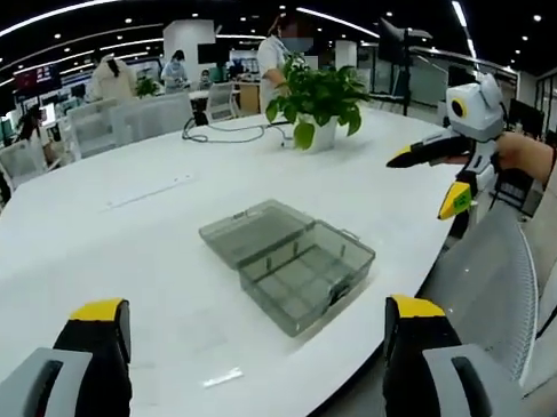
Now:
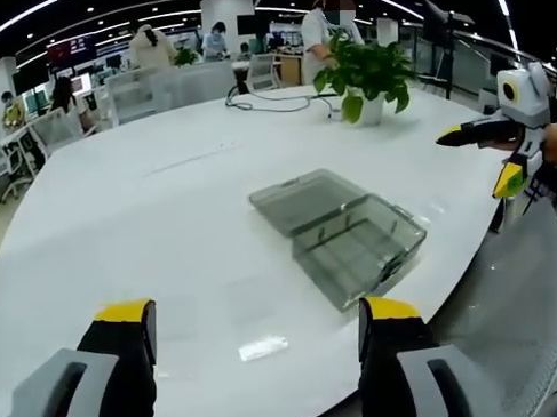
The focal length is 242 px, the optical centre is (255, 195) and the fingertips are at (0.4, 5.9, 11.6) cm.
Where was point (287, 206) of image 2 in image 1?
[236, 238]
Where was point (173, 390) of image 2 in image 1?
[141, 415]
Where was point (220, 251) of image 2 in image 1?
[173, 285]
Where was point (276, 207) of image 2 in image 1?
[225, 240]
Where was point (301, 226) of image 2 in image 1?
[249, 257]
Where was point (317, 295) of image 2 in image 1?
[267, 323]
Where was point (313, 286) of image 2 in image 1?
[263, 314]
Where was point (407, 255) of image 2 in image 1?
[355, 277]
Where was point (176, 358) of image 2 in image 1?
[141, 386]
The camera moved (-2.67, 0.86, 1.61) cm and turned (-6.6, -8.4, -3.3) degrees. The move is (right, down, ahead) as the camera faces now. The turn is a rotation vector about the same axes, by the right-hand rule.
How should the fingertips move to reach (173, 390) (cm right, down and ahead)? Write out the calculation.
Same point in image 1: (141, 415)
Lens distortion: too large to triangulate
Depth ≈ 17.5 cm
Right of the camera ≈ -8.3 cm
Down from the camera ≈ 19.9 cm
From the fingertips = (right, down, depth) − fingertips = (-8.3, 19.9, 17.5) − (0.4, 5.9, 11.6) = (-8.7, 14.0, 5.9) cm
Between the fingers? no
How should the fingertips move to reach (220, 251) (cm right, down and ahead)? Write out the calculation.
Same point in image 1: (173, 285)
Lens distortion: too large to triangulate
Depth ≈ 33.5 cm
Right of the camera ≈ -5.0 cm
Down from the camera ≈ 8.0 cm
From the fingertips = (right, down, depth) − fingertips = (-5.0, 8.0, 33.5) − (0.4, 5.9, 11.6) = (-5.4, 2.1, 21.9) cm
Between the fingers? no
